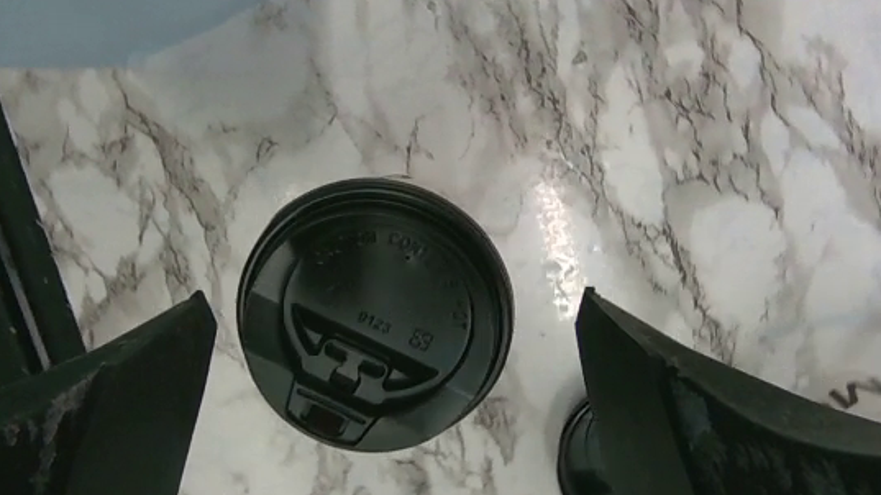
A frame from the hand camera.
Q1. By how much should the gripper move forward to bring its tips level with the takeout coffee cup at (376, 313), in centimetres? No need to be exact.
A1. approx. 3 cm

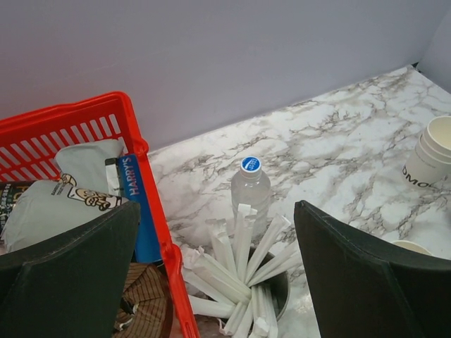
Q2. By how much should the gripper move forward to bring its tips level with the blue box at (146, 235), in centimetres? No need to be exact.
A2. approx. 8 cm

